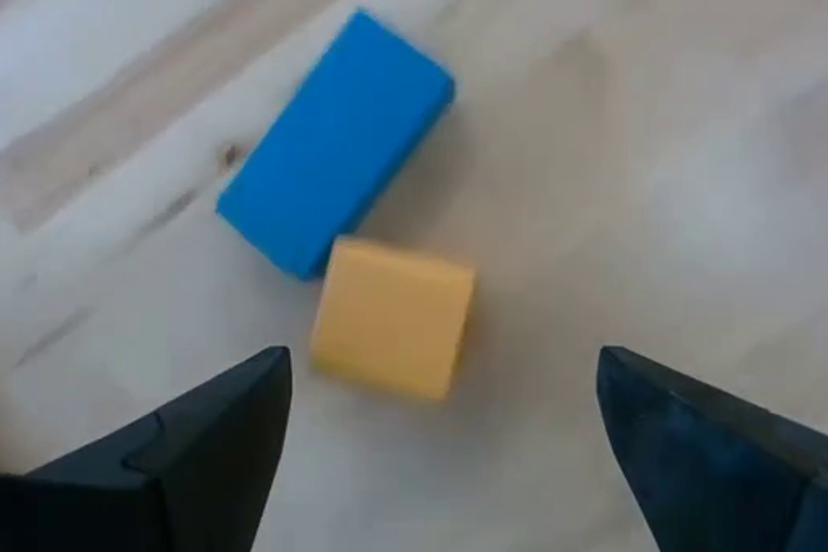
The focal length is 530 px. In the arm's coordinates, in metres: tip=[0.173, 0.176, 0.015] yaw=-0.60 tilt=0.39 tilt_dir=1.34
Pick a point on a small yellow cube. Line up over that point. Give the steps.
Small yellow cube: pixel (391, 317)
Going straight down, the gripper lands at: (450, 373)
Gap right in the image ≈ -0.012 m
Gap up in the image ≈ 0.012 m
Image right, in the arm's axes = (cos(yaw), sin(yaw)) = (cos(-0.60), sin(-0.60)) = (0.825, -0.565)
Image up, in the arm's axes = (-sin(yaw), cos(yaw)) = (0.565, 0.825)
Move = gap right · image right + gap up · image up = -0.012 · (0.825, -0.565) + 0.012 · (0.565, 0.825) = (-0.003, 0.017) m
Goal = tip + move = (0.173, 0.176) + (-0.003, 0.017) = (0.170, 0.193) m
Length of the move = √((-0.003)² + 0.017²) = 0.017 m
Lined up already (within 0.02 m)? 0.017 < 0.02, so yes
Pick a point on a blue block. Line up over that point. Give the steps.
Blue block: pixel (338, 141)
Going straight down, the gripper lands at: (450, 373)
Gap right in the image ≈ -0.026 m
Gap up in the image ≈ 0.051 m
Image right, in the arm's axes = (cos(yaw), sin(yaw)) = (cos(-0.60), sin(-0.60)) = (0.825, -0.565)
Image up, in the arm's axes = (-sin(yaw), cos(yaw)) = (0.565, 0.825)
Move = gap right · image right + gap up · image up = -0.026 · (0.825, -0.565) + 0.051 · (0.565, 0.825) = (0.007, 0.057) m
Goal = tip + move = (0.173, 0.176) + (0.007, 0.057) = (0.180, 0.233) m
Length of the move = √(0.007² + 0.057²) = 0.057 m
Lined up already (within 0.02 m)? 0.057 ≥ 0.02, so no
